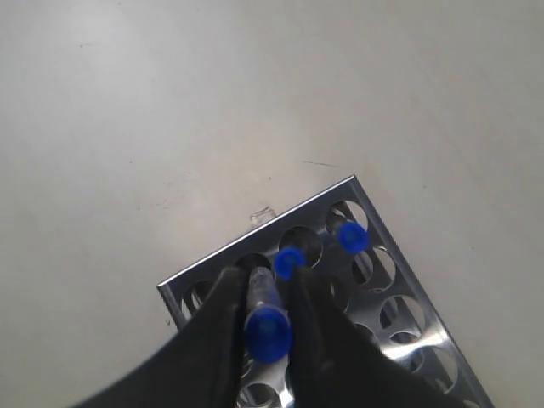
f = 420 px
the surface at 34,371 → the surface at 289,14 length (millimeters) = 301
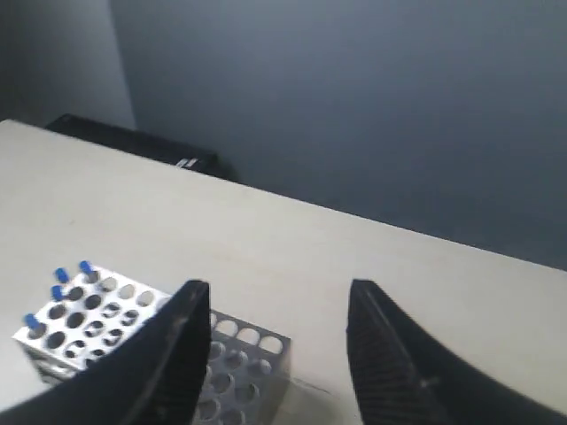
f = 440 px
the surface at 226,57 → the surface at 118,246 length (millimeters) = 524
